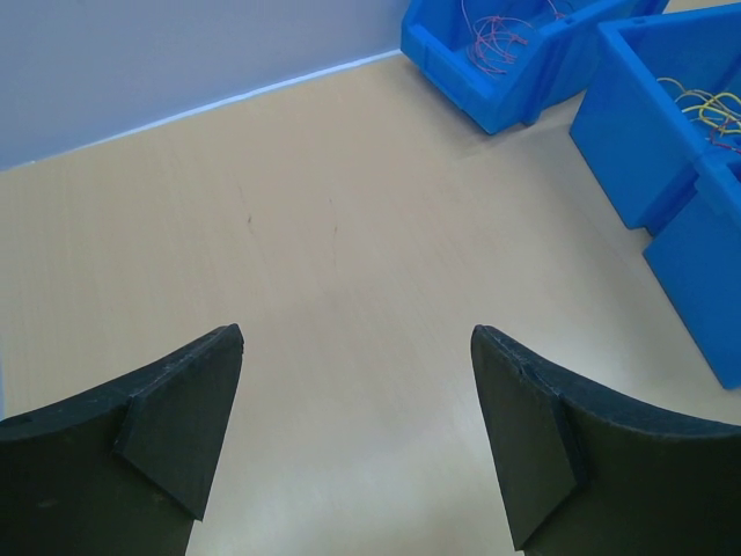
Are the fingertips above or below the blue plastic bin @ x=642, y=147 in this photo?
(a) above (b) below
(b) below
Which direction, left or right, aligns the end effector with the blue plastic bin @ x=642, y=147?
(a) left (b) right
(b) right
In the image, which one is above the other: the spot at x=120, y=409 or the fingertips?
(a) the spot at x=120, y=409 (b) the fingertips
(b) the fingertips
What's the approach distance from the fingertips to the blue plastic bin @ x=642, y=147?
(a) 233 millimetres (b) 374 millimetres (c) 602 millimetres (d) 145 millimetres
(a) 233 millimetres
